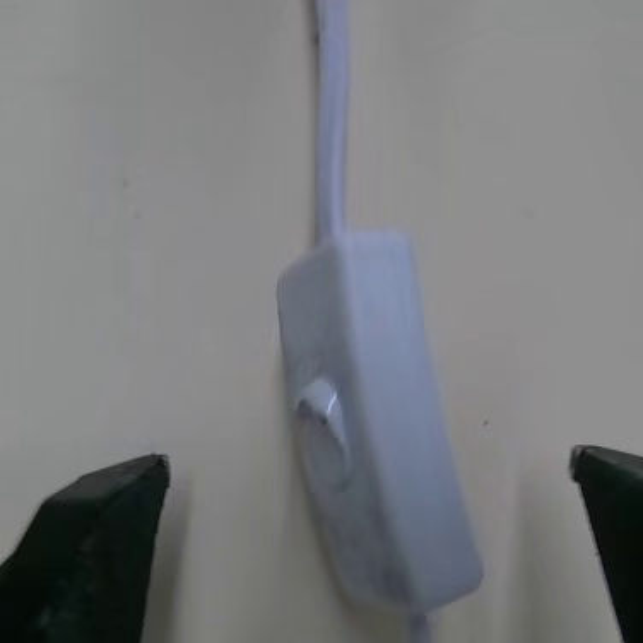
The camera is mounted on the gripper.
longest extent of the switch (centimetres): 5.6
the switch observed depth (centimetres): 9.6
